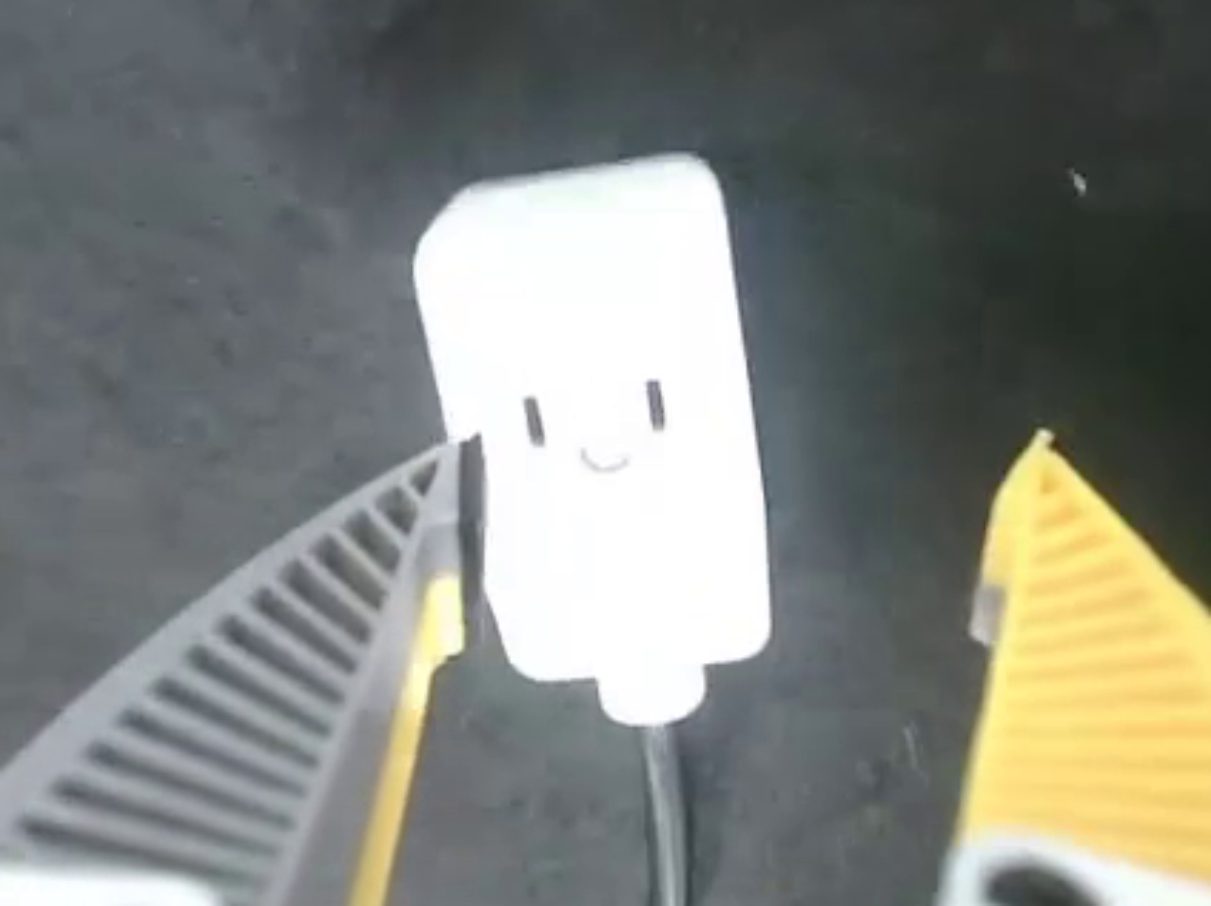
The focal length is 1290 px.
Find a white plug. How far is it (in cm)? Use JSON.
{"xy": [577, 292], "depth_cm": 12.8}
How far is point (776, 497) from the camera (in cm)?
14.9
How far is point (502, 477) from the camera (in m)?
0.137
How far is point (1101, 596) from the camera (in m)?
0.103
